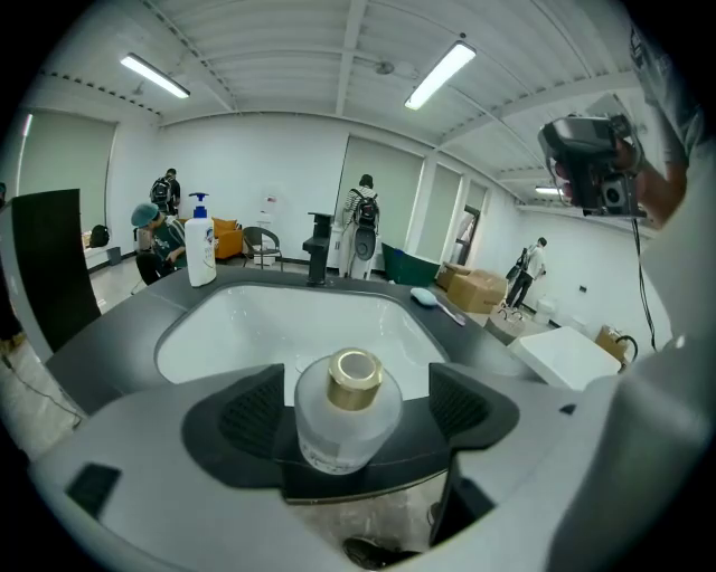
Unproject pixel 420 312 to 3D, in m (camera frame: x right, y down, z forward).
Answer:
(0.148, 0.066, 0.390)

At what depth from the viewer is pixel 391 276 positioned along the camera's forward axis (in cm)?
294.9

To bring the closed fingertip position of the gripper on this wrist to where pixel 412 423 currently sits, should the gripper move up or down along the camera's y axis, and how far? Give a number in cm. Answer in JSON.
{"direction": "down", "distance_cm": 10.0}

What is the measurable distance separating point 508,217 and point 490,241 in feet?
3.017

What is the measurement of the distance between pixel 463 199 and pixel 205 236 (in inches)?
165.73

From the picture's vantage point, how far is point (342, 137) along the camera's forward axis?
2.328 meters

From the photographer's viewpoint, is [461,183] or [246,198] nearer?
[246,198]

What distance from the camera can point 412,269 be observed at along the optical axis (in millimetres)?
2755

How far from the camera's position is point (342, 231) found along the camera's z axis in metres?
2.464

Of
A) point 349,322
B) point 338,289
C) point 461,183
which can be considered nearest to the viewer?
point 349,322

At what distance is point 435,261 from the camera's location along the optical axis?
10.971 feet

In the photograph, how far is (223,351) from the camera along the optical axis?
0.737ft

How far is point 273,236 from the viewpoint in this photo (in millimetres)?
2198

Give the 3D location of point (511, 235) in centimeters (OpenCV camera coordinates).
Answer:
(415.7, -136.2, 353.9)

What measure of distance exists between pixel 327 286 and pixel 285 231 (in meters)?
2.761

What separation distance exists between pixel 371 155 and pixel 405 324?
3319 mm

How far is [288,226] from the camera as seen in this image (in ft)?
8.889

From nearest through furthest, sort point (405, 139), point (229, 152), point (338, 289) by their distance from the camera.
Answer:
point (338, 289)
point (229, 152)
point (405, 139)

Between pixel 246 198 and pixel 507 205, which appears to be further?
pixel 507 205

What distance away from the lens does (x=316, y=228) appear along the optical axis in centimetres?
38.4

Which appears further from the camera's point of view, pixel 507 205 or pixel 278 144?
pixel 507 205

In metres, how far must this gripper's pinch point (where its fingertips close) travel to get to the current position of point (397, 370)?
0.170

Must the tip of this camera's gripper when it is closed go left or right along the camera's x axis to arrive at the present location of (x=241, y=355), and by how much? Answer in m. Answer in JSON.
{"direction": "left", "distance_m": 0.205}

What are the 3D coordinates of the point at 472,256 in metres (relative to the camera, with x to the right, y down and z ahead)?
(2.805, -0.710, 3.659)

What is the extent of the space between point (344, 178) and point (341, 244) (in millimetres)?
1294

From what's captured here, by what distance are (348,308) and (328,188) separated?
286.1 cm

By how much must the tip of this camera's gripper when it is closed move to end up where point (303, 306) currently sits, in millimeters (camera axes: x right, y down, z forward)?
(-132, -5, 257)
